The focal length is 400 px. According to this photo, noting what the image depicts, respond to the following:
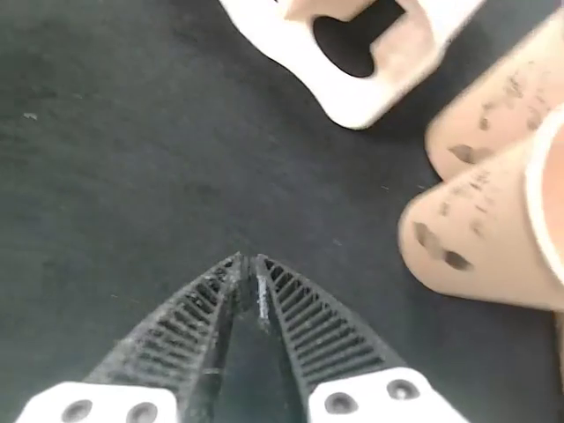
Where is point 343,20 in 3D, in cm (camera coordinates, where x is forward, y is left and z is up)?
(23.2, -3.8, 10.7)

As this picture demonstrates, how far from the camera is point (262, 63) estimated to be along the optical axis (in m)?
0.209

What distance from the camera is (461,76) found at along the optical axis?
0.259 metres

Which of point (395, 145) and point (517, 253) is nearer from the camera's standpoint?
point (517, 253)

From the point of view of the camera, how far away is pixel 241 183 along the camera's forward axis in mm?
186

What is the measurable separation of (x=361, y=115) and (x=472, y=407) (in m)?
0.153

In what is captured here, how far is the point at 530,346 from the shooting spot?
0.217 meters

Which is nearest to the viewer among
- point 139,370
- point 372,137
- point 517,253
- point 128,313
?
point 139,370

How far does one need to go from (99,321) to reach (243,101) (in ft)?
0.386

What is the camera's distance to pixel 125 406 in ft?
0.236

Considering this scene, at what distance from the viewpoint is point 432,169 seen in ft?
0.754

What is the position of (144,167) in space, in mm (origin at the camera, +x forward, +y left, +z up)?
(172, 57, 16)

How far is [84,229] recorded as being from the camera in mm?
157

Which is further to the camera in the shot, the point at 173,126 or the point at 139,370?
the point at 173,126

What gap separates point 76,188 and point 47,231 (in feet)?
0.065

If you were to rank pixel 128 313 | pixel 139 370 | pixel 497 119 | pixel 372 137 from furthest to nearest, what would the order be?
pixel 372 137 > pixel 497 119 > pixel 128 313 > pixel 139 370

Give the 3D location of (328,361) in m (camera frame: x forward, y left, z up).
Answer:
(0.086, -0.011, -0.034)

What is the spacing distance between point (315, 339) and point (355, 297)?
0.102 metres

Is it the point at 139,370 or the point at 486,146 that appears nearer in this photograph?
the point at 139,370

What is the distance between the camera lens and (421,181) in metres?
0.225

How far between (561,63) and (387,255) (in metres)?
0.107

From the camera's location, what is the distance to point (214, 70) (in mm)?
198

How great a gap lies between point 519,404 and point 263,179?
17.4 centimetres
